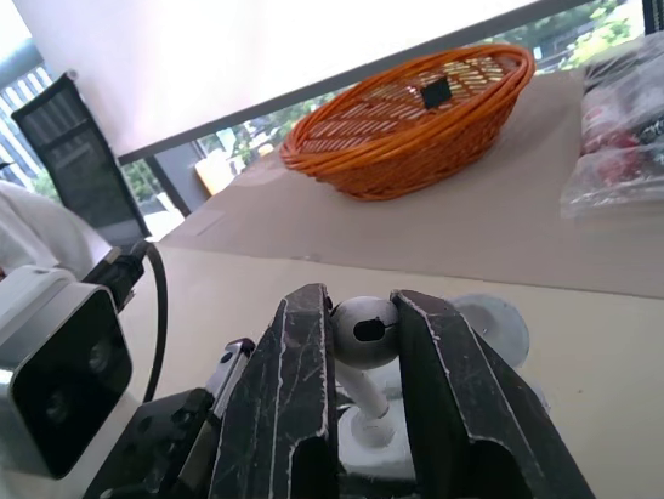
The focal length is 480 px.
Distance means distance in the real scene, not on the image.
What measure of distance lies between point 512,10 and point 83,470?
82.5cm

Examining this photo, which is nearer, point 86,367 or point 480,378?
point 480,378

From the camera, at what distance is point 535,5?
71.8 cm

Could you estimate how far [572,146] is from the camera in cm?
42.0

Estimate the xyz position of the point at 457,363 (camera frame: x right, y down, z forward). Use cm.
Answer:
(1.8, 1.6, 6.8)

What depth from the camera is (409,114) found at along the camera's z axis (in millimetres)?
602

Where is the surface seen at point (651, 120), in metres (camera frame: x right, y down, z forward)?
(0.221, -0.089, 0.326)

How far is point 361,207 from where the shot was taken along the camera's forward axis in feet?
1.653

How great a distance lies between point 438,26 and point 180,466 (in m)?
0.842

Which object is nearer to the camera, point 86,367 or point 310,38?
point 86,367

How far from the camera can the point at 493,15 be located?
75.7cm

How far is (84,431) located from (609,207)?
0.344m

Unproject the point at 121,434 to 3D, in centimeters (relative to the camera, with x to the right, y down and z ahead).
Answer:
(-6.7, 5.9, 15.0)

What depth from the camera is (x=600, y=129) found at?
1.151ft

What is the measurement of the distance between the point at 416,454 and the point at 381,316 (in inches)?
1.02

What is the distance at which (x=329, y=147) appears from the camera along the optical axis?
596 millimetres

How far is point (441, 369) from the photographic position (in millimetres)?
67

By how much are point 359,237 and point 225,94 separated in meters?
0.828

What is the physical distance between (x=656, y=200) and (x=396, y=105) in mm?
357

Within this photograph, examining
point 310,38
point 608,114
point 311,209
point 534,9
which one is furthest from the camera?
point 310,38

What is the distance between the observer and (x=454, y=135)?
1.357 ft

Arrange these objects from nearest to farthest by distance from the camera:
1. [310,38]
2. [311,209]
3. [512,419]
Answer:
[512,419]
[311,209]
[310,38]

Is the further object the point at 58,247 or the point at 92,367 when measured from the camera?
the point at 58,247
